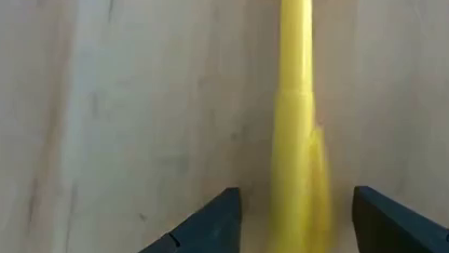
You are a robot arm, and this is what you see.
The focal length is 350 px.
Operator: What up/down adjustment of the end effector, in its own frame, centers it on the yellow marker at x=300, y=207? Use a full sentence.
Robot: In the tool frame, the up-or-down offset from the tool line to the yellow marker at x=300, y=207 is 0.004 meters up.
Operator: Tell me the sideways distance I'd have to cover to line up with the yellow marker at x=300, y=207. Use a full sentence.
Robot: The horizontal offset in the image from the tool tip to the yellow marker at x=300, y=207 is 0.002 meters to the left.
